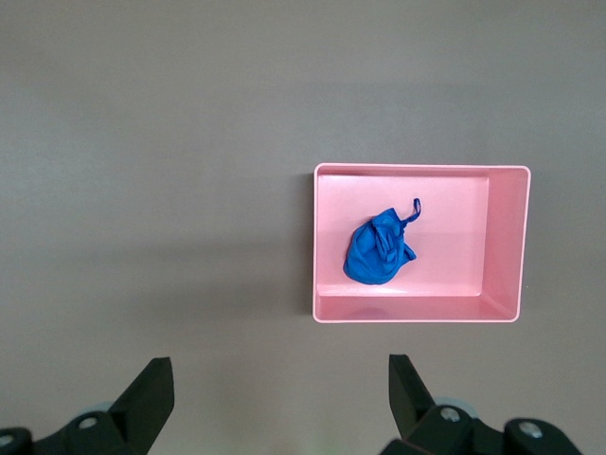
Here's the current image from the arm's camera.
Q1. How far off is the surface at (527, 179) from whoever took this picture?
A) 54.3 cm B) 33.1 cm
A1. A) 54.3 cm

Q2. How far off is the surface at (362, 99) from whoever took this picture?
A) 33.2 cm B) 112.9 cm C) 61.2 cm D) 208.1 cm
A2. C) 61.2 cm

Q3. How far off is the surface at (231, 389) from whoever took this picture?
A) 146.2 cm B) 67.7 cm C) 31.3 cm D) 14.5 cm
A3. B) 67.7 cm

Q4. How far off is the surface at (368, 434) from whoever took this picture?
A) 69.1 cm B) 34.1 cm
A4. A) 69.1 cm

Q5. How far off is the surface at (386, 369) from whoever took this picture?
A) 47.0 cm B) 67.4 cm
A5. B) 67.4 cm

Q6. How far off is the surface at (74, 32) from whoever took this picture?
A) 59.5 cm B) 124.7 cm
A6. A) 59.5 cm

